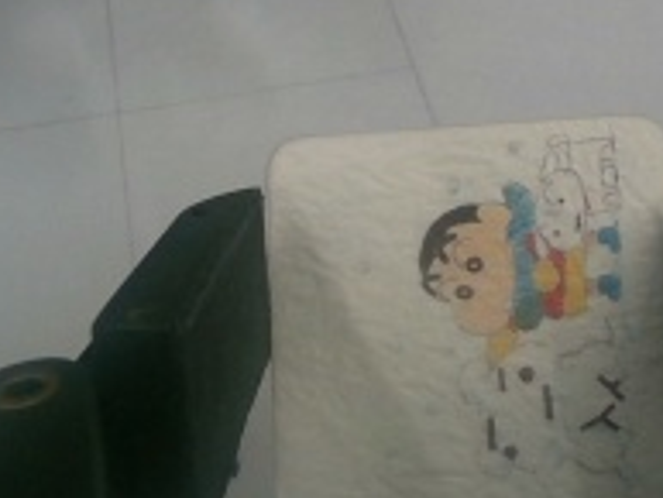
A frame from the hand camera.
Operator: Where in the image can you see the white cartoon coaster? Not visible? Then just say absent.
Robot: [482, 334]
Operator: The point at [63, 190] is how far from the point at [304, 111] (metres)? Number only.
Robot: 0.071
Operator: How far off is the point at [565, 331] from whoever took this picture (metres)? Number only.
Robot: 0.084
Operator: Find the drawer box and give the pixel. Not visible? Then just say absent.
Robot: absent
